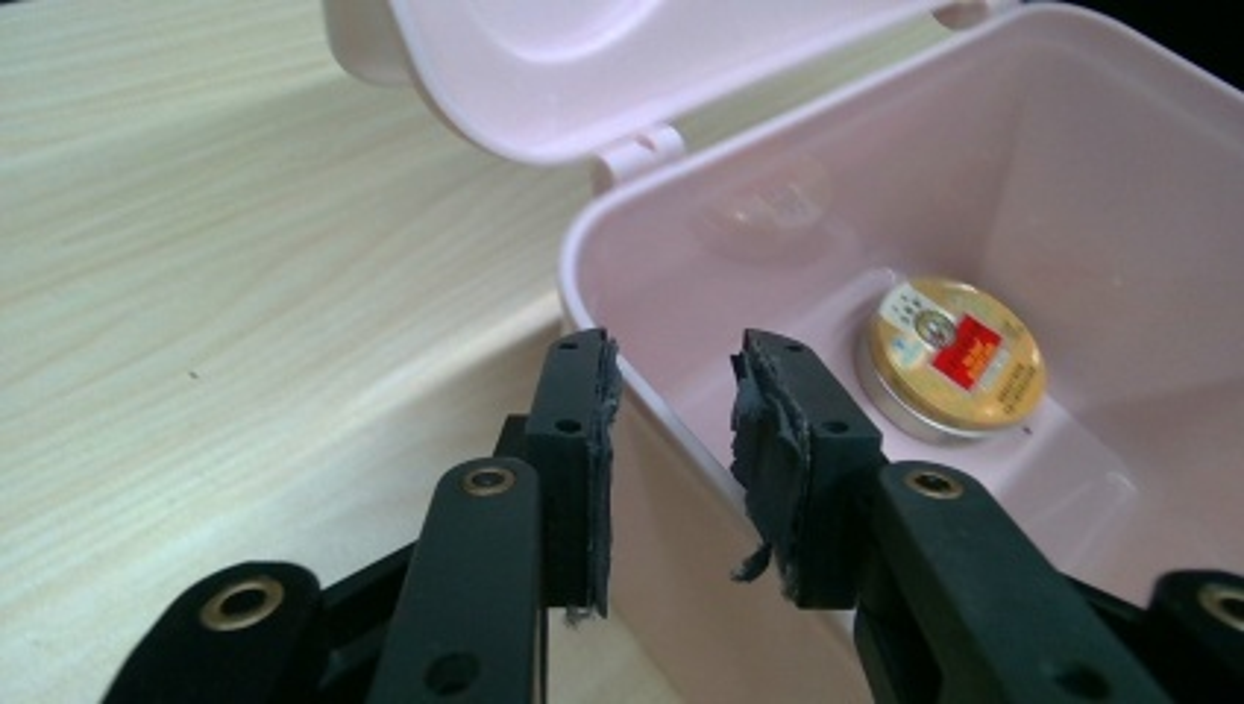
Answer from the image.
* **the round tin located at [949, 356] width (real):** 7 centimetres
* **range the box located at [1022, 168] to the round tin located at [949, 356]:** 8 centimetres
